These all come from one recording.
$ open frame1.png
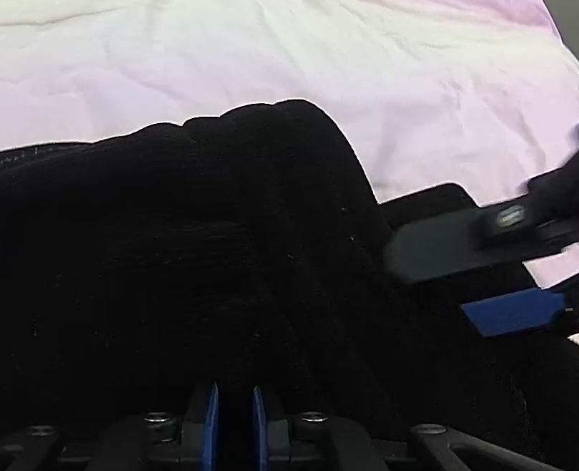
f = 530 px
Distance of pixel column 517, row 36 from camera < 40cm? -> no
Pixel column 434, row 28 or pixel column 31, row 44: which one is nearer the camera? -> pixel column 31, row 44
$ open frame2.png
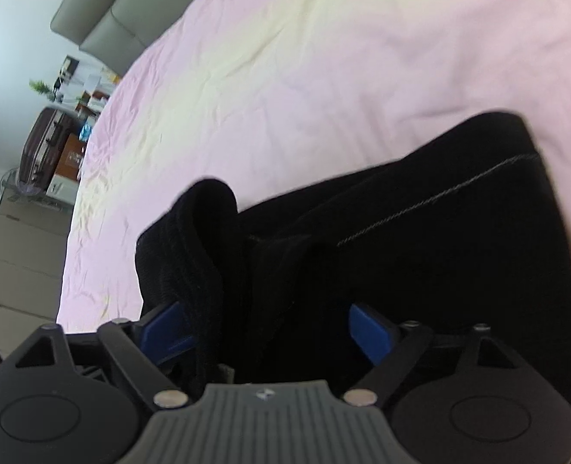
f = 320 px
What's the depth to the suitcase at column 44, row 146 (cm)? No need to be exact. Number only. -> 146
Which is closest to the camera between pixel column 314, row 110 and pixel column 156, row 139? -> pixel column 314, row 110
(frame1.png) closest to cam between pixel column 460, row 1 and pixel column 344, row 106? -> pixel column 344, row 106
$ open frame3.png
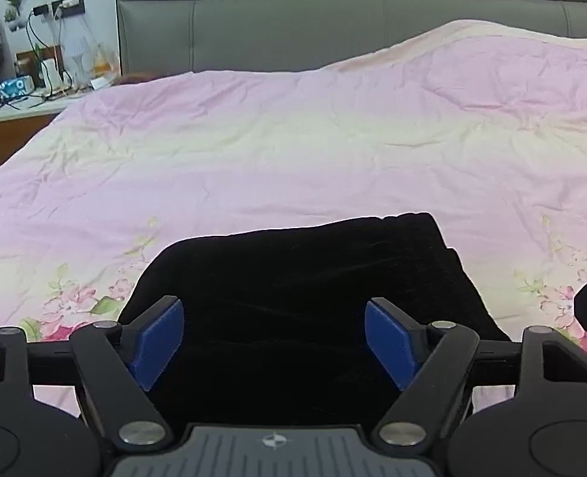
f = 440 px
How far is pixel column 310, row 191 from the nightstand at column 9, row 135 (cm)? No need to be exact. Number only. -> 131
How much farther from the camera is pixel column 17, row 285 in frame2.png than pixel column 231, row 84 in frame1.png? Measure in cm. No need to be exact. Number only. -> 176
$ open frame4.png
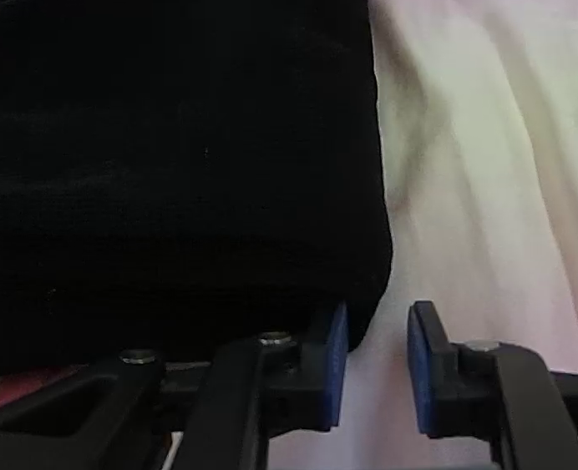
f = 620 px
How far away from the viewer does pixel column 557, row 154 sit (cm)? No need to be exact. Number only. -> 17
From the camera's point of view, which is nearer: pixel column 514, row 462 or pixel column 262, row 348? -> pixel column 514, row 462
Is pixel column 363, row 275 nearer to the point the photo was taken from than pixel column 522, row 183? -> yes
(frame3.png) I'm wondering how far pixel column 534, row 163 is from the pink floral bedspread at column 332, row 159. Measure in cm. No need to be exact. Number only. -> 37
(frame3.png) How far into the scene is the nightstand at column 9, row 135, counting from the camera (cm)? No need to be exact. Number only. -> 135
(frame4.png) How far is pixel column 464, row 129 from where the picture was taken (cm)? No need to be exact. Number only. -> 18
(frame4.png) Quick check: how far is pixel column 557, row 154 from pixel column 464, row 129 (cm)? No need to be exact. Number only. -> 3
